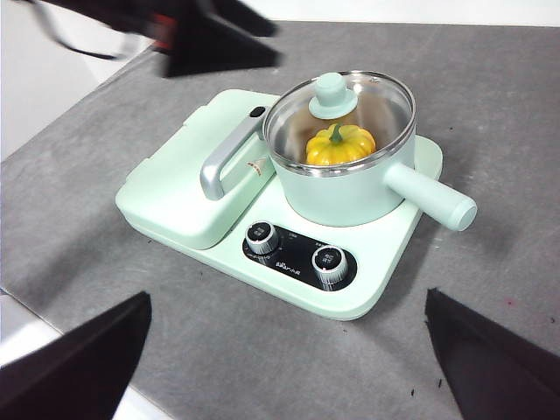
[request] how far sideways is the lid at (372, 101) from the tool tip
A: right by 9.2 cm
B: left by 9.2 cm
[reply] A
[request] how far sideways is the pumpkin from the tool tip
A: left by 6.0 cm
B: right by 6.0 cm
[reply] B
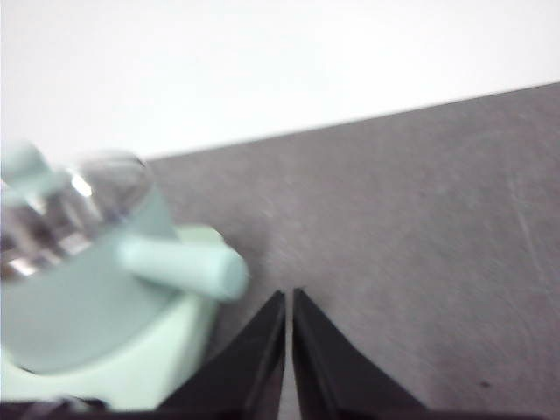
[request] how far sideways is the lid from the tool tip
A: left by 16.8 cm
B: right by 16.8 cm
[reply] A
